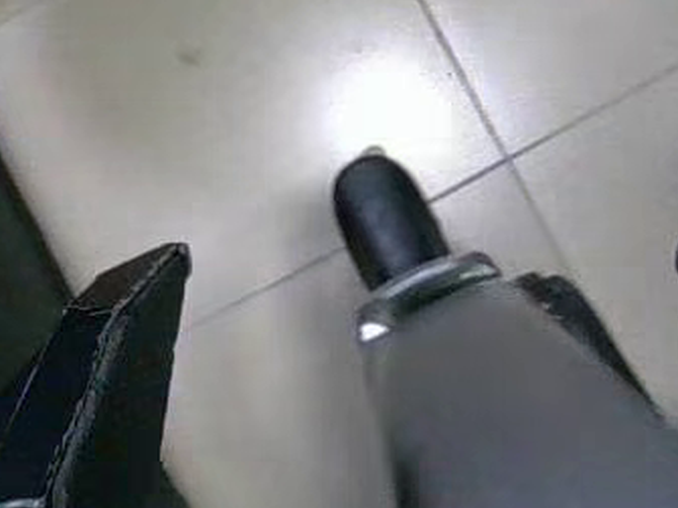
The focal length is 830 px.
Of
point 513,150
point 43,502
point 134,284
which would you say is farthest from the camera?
point 513,150

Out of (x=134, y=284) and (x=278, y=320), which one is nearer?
(x=134, y=284)

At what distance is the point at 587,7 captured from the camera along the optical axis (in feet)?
2.01

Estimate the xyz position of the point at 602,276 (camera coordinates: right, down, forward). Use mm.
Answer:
(202, 17, 633)

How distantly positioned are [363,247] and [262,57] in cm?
17.0

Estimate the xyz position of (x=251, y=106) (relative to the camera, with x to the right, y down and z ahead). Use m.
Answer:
(-0.069, -0.115, 0.633)

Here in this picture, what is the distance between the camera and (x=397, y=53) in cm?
62.4

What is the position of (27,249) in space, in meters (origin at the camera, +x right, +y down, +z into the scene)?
(-0.243, -0.003, 0.635)

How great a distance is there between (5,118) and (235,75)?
0.19 metres

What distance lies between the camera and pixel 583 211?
630 mm

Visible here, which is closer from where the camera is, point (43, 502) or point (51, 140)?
point (43, 502)

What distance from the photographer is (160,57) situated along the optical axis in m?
0.63

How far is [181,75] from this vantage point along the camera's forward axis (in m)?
0.63

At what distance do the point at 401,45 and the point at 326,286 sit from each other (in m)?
0.20

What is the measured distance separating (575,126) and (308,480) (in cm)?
34.6

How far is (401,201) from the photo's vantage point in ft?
1.97

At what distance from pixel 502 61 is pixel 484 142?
0.06 meters

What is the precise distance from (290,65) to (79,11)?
0.570ft

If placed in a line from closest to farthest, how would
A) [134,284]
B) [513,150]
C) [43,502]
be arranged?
1. [43,502]
2. [134,284]
3. [513,150]

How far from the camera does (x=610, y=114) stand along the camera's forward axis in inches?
24.38

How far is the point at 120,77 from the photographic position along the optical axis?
635mm

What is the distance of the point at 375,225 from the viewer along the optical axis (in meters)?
0.60

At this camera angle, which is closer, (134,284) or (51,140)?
(134,284)
